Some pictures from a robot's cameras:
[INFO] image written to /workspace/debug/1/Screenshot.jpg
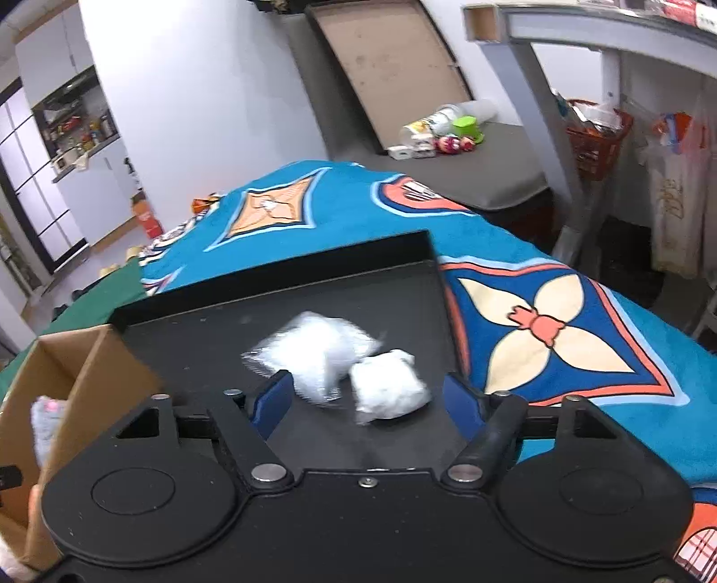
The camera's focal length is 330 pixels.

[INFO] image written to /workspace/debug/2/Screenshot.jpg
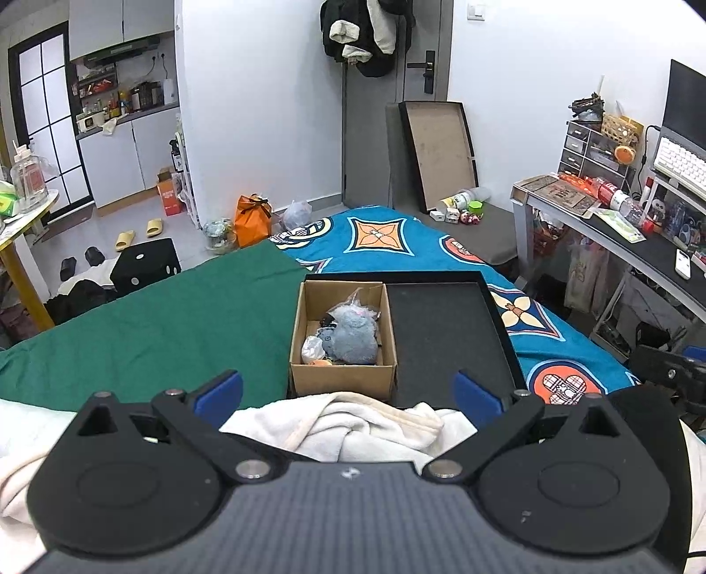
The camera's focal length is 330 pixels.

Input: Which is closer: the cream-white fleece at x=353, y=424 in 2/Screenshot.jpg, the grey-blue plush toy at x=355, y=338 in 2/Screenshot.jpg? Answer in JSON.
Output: {"result": "cream-white fleece"}
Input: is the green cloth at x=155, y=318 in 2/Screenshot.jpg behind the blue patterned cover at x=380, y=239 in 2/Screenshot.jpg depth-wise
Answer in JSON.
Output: {"result": false}
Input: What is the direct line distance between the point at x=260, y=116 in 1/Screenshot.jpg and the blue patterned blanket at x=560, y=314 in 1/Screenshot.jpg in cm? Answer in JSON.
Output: {"result_cm": 148.6}
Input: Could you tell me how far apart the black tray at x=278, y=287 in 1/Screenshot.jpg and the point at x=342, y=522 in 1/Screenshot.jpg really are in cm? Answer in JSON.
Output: {"result_cm": 27.7}
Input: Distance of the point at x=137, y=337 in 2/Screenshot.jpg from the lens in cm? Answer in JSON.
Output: {"result_cm": 58.8}
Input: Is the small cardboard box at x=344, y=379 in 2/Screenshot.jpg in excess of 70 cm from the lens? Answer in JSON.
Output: {"result": false}
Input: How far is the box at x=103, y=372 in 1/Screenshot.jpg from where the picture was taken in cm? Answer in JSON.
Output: {"result_cm": 16.8}
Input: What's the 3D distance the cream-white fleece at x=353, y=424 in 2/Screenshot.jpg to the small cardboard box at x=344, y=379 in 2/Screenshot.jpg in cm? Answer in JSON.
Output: {"result_cm": 6.7}
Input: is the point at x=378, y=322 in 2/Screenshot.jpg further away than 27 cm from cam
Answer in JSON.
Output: {"result": true}
